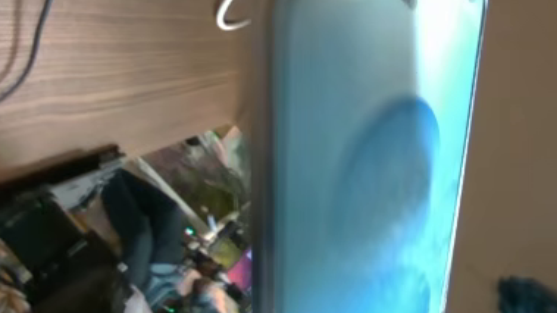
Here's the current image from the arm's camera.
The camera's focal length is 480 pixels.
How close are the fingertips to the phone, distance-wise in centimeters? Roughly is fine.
About 5 centimeters.
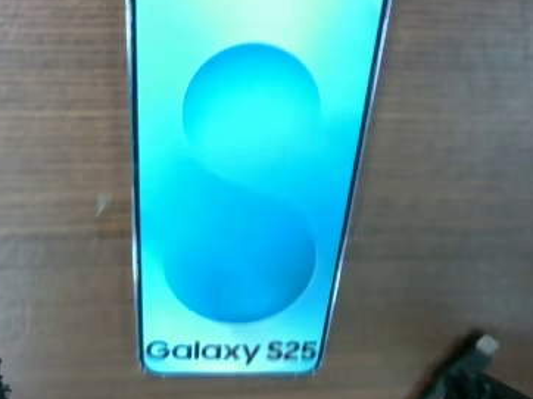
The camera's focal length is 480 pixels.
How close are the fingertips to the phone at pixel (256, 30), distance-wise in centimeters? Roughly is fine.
About 9 centimeters.
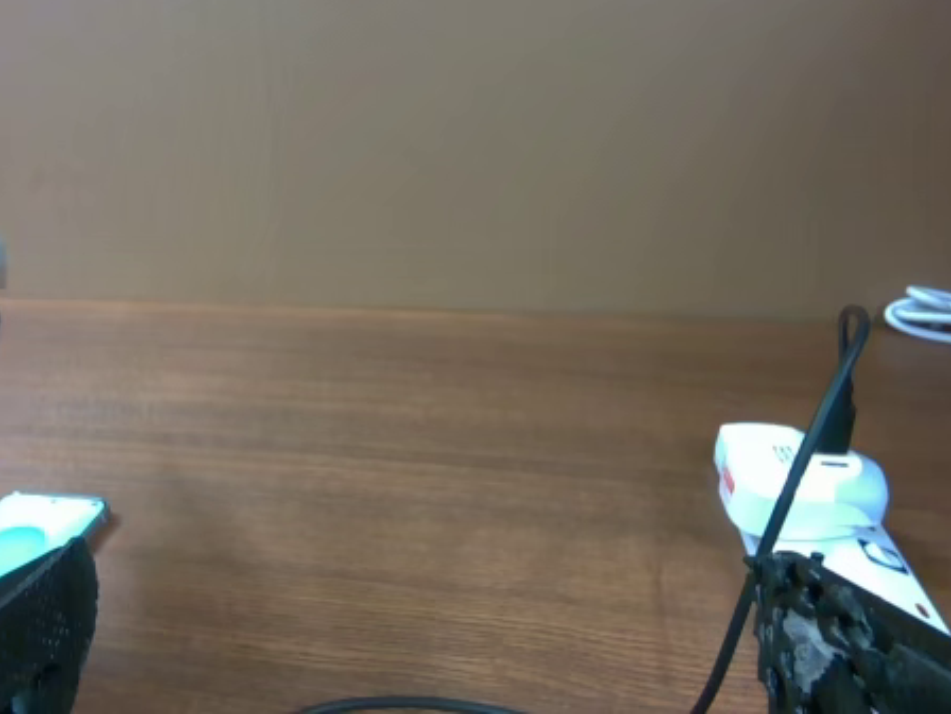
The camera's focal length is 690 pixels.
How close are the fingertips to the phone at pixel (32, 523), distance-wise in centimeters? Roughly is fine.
About 36 centimeters.
